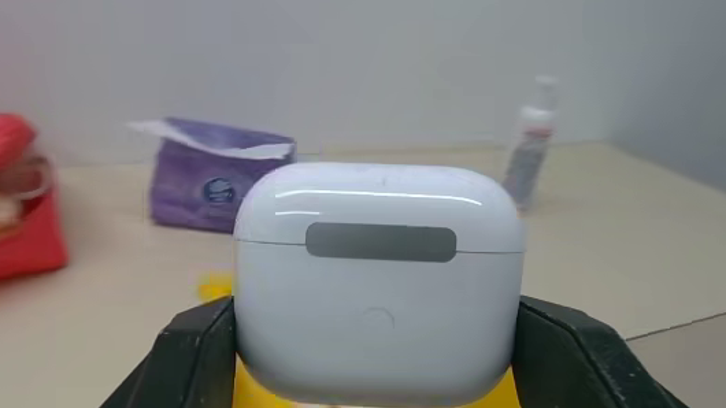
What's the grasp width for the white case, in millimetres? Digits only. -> 50
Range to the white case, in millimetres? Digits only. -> 93
